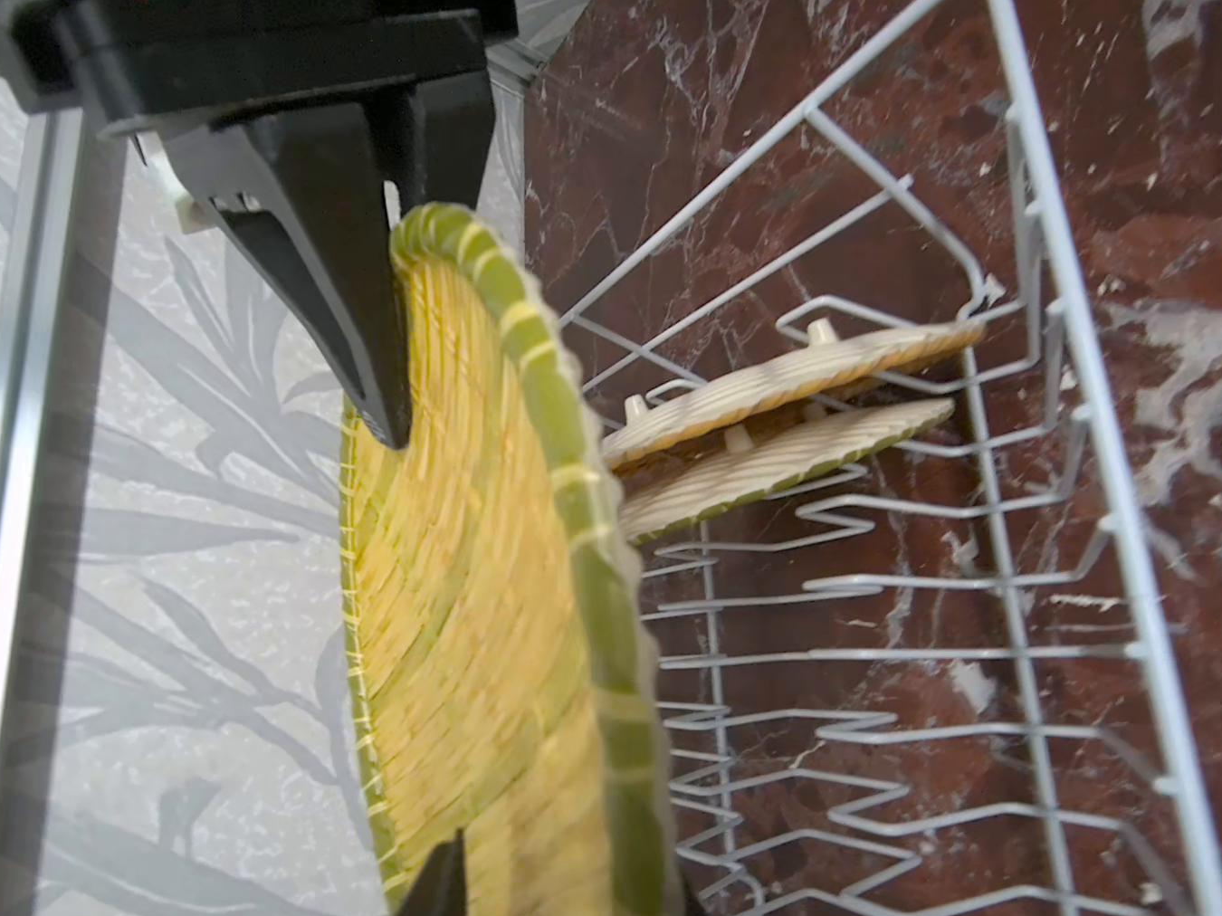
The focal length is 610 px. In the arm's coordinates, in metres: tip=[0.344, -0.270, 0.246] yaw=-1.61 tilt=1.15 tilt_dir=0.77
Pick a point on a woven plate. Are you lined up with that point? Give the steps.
Woven plate: at (726, 480)
Spot straight below the gripper: (1117, 753)
Offset right in the picture ≈ -0.039 m
Offset up in the picture ≈ 0.083 m
Picture right, in the arm's axes = (cos(yaw), sin(yaw)) = (cos(-1.61), sin(-1.61)) = (-0.039, -0.999)
Picture up, in the arm's axes = (-sin(yaw), cos(yaw)) = (0.999, -0.039)
Move = offset right × picture right + offset up × picture up = -0.039 × (-0.039, -0.999) + 0.083 × (0.999, -0.039) = (0.084, 0.036) m
Target = tip + move = (0.344, -0.270) + (0.084, 0.036) = (0.428, -0.234) m
Length of the move = √(0.084² + 0.036²) = 0.091 m
Lined up (within 0.02 m)? 0.091 ≥ 0.02, so no
